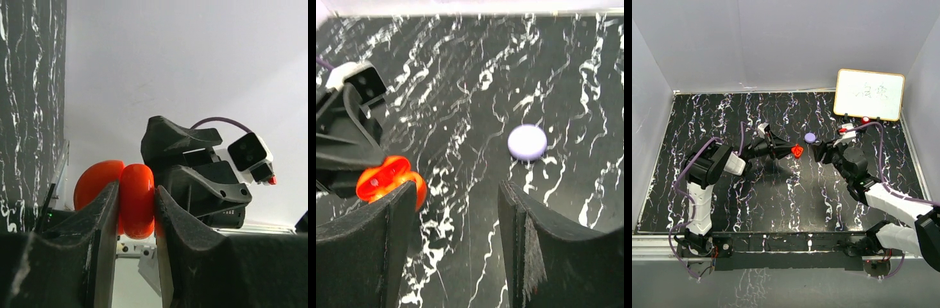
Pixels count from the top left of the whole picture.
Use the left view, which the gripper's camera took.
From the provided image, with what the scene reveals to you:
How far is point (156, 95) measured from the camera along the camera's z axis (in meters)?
0.68

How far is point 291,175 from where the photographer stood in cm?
88.5

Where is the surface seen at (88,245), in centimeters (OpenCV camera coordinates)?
(-1.6, 2.3, 6.1)

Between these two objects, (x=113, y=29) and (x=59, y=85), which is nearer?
(x=59, y=85)

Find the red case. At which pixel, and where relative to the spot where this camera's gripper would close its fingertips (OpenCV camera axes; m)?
[137, 202], offset (0.002, 0.006, -0.015)

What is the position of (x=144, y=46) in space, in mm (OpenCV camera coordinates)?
(-24, -260, 609)

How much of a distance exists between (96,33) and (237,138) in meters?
0.49

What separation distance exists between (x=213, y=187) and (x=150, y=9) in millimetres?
483

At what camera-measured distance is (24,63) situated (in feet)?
0.97

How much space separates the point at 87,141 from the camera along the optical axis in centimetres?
73.2

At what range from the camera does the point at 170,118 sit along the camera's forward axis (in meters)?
0.72

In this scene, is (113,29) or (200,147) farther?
(113,29)

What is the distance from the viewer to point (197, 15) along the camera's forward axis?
1.928 ft

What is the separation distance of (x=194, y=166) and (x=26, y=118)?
0.756ft

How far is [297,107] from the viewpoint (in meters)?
0.74

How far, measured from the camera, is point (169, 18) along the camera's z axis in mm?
584

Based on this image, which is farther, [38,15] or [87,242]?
[38,15]

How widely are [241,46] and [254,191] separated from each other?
49.9cm
